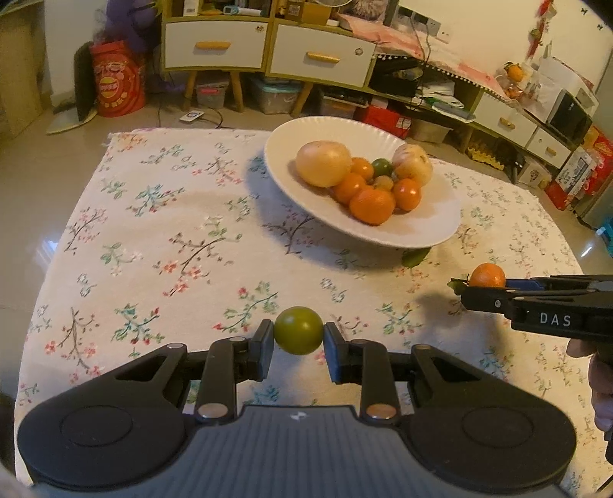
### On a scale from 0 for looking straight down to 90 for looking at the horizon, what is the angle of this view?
41 deg.

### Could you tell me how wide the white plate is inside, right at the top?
19 centimetres.

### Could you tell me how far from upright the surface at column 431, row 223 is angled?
60 deg.

